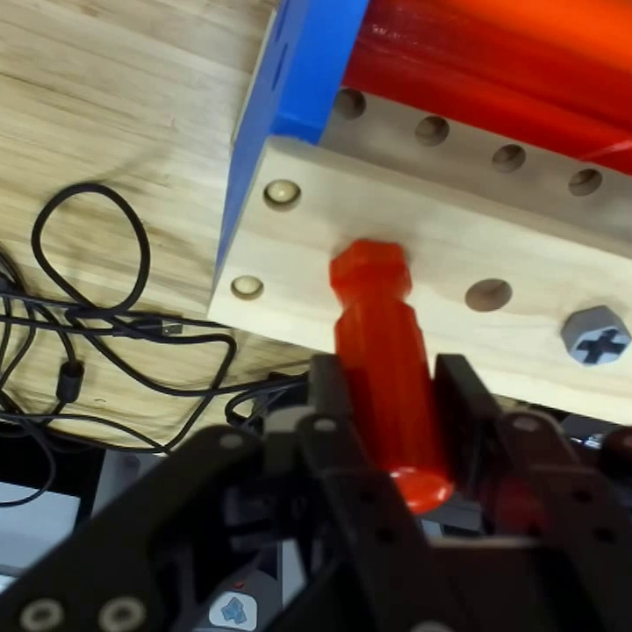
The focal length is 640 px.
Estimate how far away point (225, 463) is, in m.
0.112
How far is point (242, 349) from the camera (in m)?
0.406
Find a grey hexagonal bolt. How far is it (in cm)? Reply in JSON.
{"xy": [594, 332], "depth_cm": 21.1}
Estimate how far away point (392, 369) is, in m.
0.160
